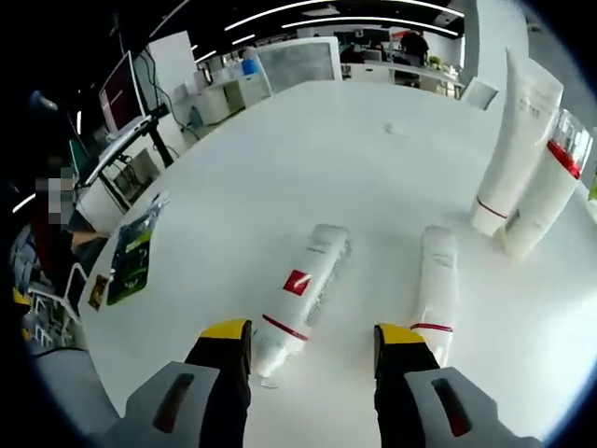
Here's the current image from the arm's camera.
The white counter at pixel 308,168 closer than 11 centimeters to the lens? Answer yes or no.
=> No.
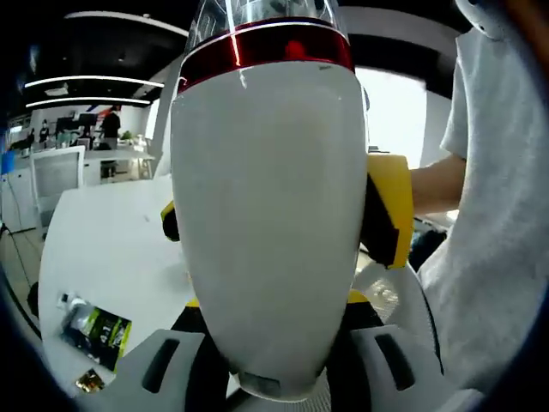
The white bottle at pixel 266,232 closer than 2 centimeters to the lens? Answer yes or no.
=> No.
